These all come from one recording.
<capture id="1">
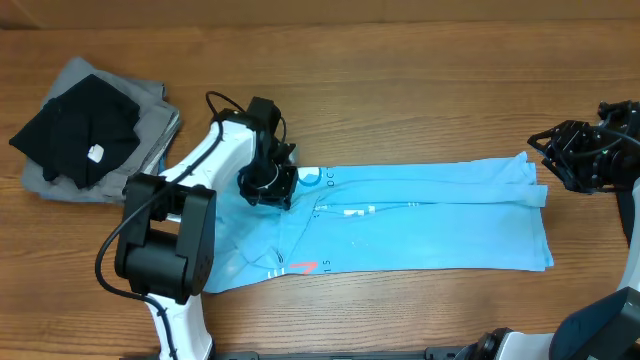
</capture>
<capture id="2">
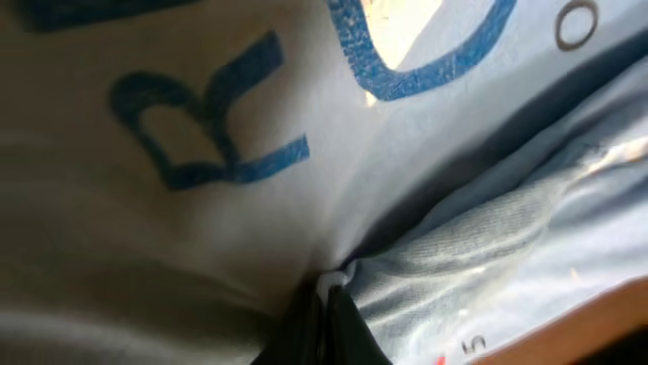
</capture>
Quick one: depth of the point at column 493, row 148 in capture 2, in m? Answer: 0.110 m
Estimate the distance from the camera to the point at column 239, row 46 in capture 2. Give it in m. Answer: 0.067 m
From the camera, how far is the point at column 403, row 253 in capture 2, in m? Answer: 0.113 m
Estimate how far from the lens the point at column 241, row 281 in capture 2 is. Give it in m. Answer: 0.101 m
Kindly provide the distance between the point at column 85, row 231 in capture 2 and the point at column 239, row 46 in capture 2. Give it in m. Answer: 0.057 m
